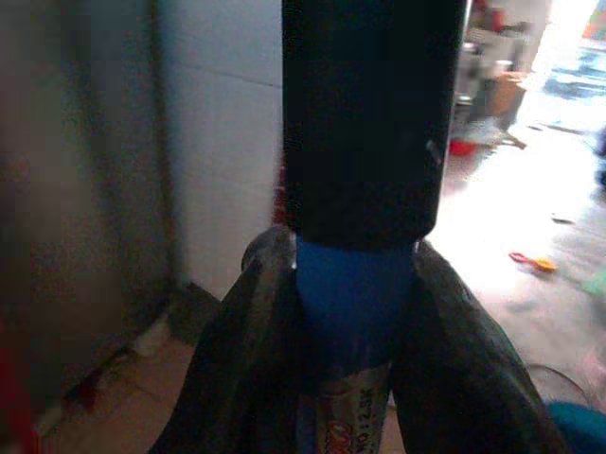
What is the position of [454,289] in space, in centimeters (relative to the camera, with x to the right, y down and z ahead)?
(2.7, 1.2, 6.8)

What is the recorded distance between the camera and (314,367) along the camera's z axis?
0.074 metres

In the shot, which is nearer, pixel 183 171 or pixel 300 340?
pixel 300 340

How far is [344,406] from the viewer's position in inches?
3.00

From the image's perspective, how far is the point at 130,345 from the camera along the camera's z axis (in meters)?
1.005

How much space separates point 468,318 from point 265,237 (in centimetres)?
4.2

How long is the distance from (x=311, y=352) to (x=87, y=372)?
1.008 m

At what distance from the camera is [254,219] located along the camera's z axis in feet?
3.161

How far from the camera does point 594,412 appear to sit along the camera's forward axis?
2.652 feet

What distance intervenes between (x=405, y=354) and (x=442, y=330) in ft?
0.038

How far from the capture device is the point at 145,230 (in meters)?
0.935

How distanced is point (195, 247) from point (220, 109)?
1.351ft

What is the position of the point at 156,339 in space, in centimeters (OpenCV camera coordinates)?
(-40.9, 32.5, 105.8)

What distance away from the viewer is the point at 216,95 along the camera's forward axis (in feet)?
2.874

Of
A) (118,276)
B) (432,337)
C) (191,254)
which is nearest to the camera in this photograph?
(432,337)

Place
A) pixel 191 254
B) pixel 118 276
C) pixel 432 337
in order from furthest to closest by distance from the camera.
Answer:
pixel 191 254, pixel 118 276, pixel 432 337

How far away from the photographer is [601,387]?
3.571 feet

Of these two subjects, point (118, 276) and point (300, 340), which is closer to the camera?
point (300, 340)

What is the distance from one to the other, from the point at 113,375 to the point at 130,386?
0.189ft

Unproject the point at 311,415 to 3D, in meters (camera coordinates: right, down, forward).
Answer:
(0.002, 0.041, 0.081)

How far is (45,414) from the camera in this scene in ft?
2.694

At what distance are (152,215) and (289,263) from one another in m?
0.947

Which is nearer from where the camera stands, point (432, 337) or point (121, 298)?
point (432, 337)
